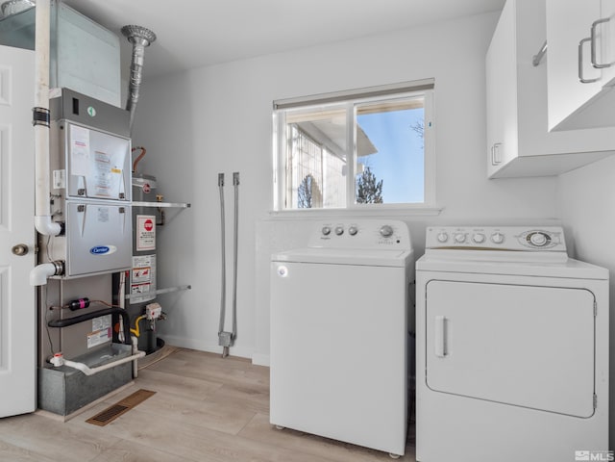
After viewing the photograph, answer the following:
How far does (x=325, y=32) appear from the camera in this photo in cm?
226

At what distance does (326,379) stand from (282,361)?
244 mm

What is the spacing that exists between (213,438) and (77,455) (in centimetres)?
59

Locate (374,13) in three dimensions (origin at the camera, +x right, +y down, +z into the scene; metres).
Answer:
(0.42, -1.37, 2.06)

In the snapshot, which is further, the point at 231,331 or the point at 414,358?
the point at 231,331

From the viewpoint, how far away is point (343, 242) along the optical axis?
2082 mm

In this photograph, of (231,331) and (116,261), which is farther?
(231,331)

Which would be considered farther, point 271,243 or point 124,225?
point 271,243

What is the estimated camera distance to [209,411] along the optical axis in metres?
1.85

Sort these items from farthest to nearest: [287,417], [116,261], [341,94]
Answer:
1. [341,94]
2. [116,261]
3. [287,417]

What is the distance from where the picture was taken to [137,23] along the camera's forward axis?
2.17 m

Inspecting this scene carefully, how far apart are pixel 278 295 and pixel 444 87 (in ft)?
5.60

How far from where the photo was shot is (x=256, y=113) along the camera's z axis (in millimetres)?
2617

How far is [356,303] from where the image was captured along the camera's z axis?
152cm

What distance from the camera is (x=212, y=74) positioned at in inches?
108

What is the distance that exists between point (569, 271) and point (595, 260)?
1.32ft

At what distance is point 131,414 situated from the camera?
181cm

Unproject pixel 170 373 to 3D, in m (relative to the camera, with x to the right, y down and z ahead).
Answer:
(-0.97, 1.02, 2.32)

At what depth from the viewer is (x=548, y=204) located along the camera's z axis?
1933mm

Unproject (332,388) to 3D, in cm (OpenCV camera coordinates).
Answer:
(12, 75, 156)

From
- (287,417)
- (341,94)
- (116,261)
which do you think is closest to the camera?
(287,417)

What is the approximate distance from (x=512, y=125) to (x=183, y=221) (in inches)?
97.4

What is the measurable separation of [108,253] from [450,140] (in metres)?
2.23
